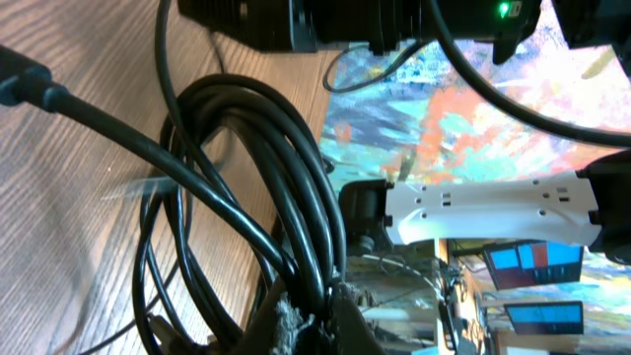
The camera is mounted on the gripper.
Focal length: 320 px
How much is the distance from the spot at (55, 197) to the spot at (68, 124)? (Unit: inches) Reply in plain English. About 2.4 inches.
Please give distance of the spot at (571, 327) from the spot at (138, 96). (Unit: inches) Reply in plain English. approx 91.5 inches
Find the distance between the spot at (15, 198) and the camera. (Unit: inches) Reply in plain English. 8.9 inches, roughly.
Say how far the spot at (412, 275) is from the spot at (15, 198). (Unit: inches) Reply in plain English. roughly 53.3 inches
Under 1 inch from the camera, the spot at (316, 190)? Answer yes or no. No.
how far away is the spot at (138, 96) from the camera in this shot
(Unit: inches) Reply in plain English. Roughly 12.5 inches from the viewpoint.
